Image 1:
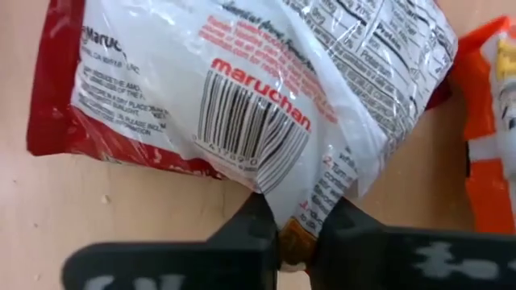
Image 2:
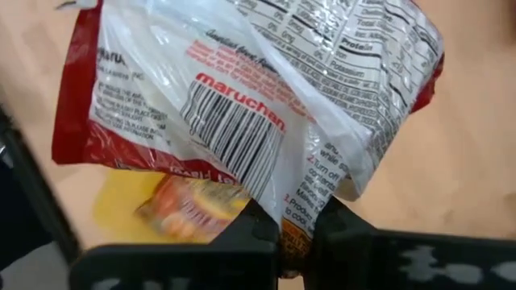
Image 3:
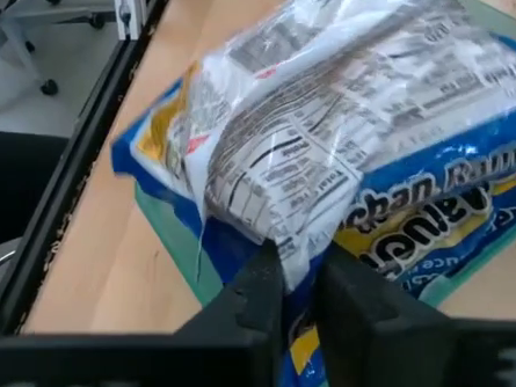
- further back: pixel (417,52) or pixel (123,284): pixel (123,284)
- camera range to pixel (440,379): 39 mm
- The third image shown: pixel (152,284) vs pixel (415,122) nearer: pixel (415,122)
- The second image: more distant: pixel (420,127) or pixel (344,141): pixel (420,127)
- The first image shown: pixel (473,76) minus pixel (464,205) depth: -25 mm
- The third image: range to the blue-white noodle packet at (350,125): 98 mm
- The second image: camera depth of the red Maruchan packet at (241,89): 74 mm
